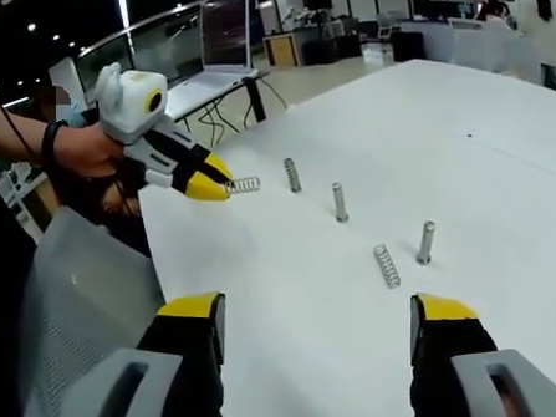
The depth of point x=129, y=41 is 441 centimeters.
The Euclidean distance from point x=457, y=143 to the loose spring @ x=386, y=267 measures 31 centimeters.
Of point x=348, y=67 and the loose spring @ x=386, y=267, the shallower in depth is the loose spring @ x=386, y=267.
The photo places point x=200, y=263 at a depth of 36 centimeters.
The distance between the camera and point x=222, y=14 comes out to 55 centimeters.
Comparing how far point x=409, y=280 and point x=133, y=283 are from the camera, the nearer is point x=409, y=280.
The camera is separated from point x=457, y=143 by 40 centimeters.
